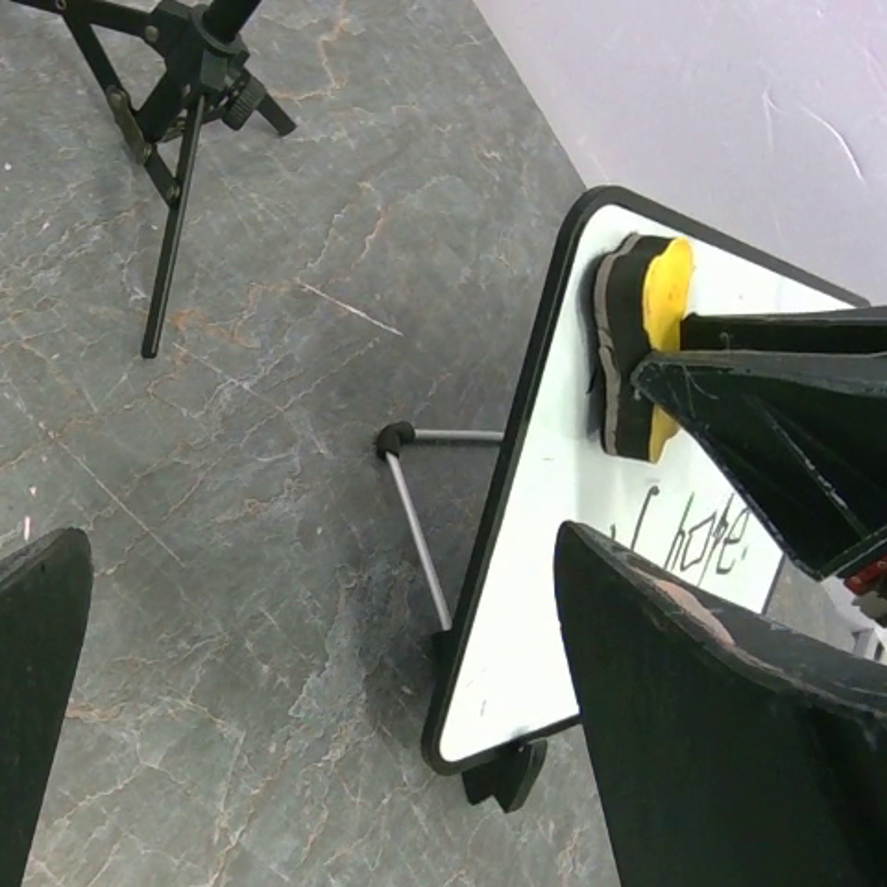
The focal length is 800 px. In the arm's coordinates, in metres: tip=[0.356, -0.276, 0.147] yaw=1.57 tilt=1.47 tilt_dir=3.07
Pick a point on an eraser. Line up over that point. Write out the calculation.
Eraser: at (640, 340)
Where the gripper would land: (63, 703)
Error right in the image ≈ 0.111 m
Error up in the image ≈ 0.094 m
Image right, in the arm's axes = (cos(yaw), sin(yaw)) = (cos(1.57), sin(1.57)) = (0.001, 1.000)
Image up, in the arm's axes = (-sin(yaw), cos(yaw)) = (-1.000, 0.001)
Move = error right × image right + error up × image up = 0.111 × (0.001, 1.000) + 0.094 × (-1.000, 0.001) = (-0.094, 0.111) m
Goal = tip + move = (0.356, -0.276) + (-0.094, 0.111) = (0.262, -0.165) m
Length of the move = √((-0.094)² + 0.111²) = 0.145 m
Lined up before moving (within 0.02 m)? 0.145 ≥ 0.02, so no
